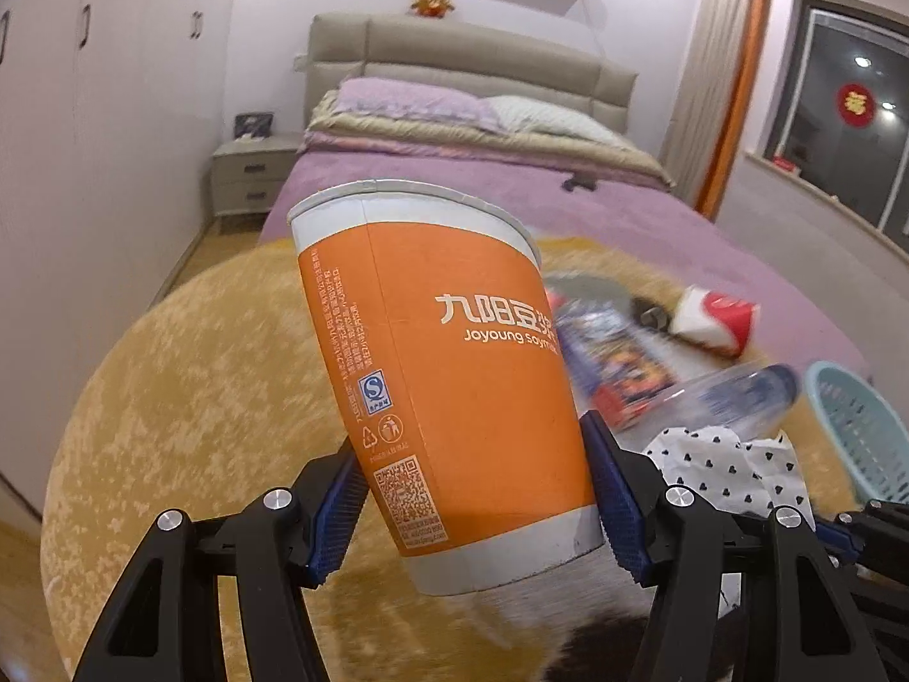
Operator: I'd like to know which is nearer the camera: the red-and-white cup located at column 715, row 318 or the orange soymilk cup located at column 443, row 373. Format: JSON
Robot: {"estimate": "orange soymilk cup"}
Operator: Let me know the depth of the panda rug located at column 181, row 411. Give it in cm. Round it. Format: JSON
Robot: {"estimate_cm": 17}
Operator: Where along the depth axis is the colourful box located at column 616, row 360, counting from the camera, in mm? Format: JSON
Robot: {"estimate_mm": 245}
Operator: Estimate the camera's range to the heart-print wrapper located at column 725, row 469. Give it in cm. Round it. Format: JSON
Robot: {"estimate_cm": 12}
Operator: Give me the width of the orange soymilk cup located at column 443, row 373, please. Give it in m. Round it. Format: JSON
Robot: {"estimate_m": 0.06}
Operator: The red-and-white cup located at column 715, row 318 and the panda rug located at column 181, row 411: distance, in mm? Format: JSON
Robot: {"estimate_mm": 383}
